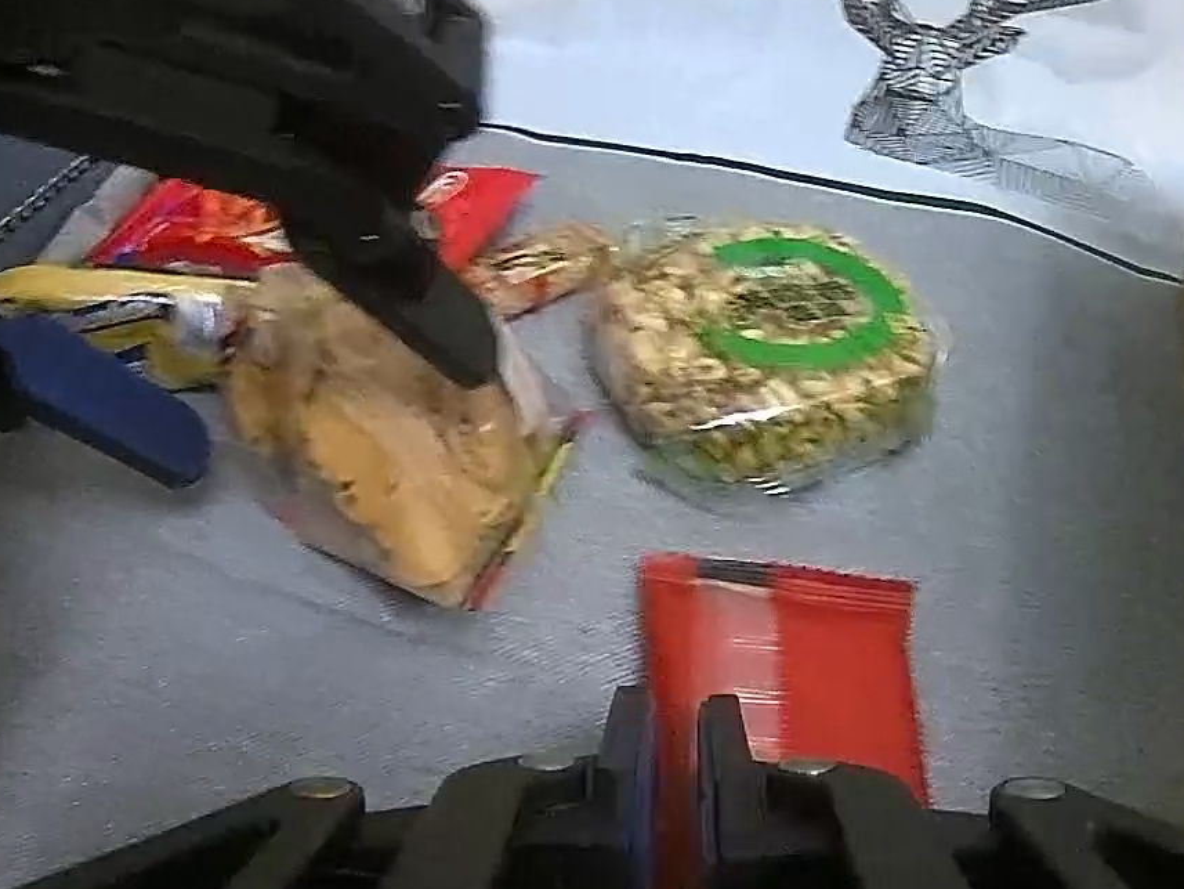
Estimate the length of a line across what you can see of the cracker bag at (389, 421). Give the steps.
Actual size ≈ 7.3 cm
Edge pixels: (230, 343), (541, 496)
Size in pixels = sqrt((541 - 230)^2 + (496 - 343)^2) = 347 px
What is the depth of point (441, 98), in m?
0.112
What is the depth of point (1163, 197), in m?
0.351
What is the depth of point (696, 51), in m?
0.414
